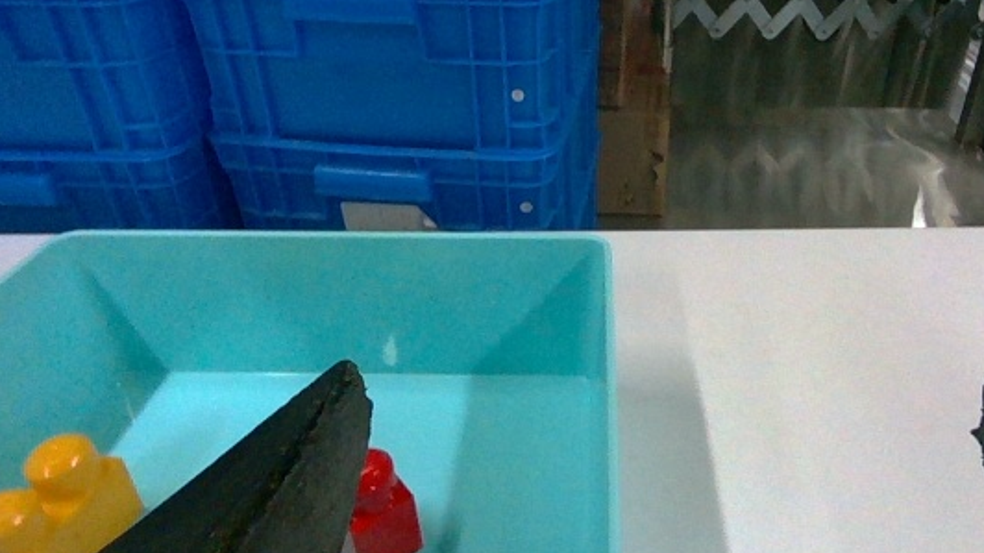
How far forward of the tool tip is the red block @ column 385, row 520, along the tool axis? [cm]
I'd say 14.2 cm.

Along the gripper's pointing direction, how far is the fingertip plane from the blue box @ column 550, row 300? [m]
Something like 0.275 m.

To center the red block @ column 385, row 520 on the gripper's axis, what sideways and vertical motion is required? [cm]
Shift 10.8 cm left and 21.9 cm down.

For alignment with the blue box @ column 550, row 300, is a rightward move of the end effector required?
no

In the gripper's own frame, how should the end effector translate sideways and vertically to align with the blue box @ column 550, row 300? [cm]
Move 4.2 cm left and 19.6 cm down.

